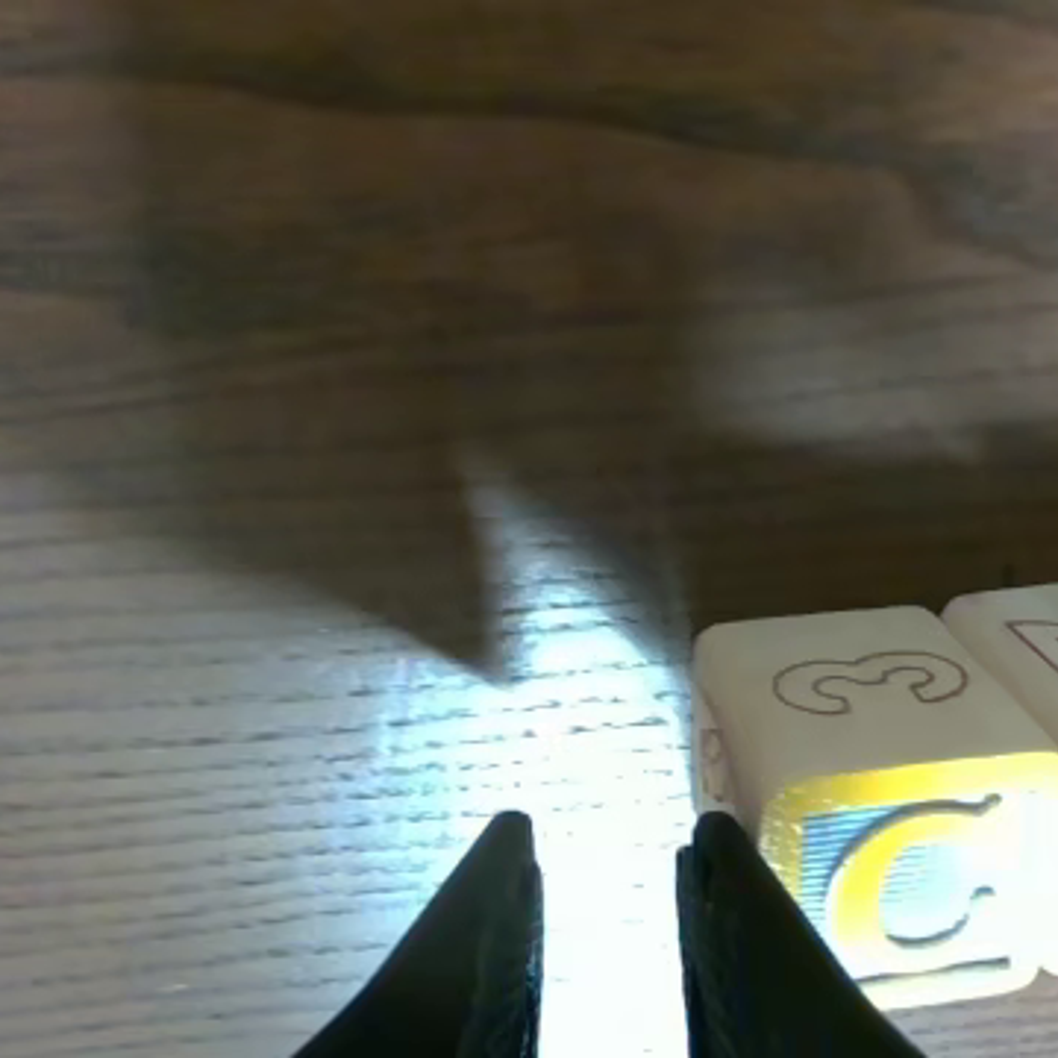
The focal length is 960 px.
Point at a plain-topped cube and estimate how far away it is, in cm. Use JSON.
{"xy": [900, 774], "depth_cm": 8.5}
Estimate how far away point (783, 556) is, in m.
0.11
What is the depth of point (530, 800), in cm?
11.9
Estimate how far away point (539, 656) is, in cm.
11.2
